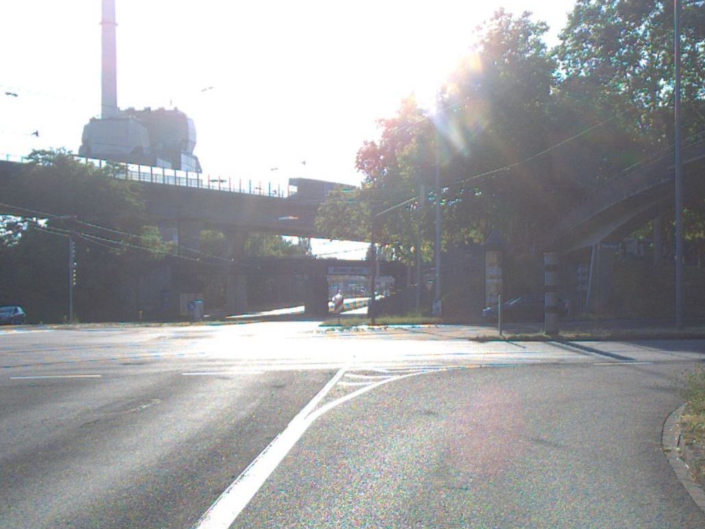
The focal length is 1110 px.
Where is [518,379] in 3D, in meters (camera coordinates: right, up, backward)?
(2.85, -1.89, -18.84)

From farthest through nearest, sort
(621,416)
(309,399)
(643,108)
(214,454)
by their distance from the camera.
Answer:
1. (643,108)
2. (309,399)
3. (621,416)
4. (214,454)

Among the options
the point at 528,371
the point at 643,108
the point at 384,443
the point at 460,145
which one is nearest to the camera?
the point at 384,443

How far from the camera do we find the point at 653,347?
1129 inches

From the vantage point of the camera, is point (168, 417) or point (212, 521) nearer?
point (212, 521)

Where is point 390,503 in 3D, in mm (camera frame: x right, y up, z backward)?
(284, -1684, -8132)

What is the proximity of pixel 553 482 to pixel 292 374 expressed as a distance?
11536mm

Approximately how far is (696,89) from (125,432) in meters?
66.7

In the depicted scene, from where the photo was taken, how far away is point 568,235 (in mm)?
75857

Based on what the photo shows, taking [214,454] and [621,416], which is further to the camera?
[621,416]

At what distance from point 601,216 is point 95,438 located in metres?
59.0

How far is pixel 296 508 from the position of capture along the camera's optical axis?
7.92m

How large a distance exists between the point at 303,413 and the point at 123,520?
258 inches

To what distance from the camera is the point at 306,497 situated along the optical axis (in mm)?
8282

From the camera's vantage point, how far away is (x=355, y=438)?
11581 mm

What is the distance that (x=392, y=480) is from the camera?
8968 millimetres

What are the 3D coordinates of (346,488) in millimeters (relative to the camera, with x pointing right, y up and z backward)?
(-50, -1689, -8731)

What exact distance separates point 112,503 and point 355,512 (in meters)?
1.81

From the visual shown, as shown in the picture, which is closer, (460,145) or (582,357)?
(582,357)

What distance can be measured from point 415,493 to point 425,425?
4358 millimetres

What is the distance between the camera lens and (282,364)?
2318cm

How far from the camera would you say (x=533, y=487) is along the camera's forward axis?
8767 mm

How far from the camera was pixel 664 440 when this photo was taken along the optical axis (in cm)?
1140
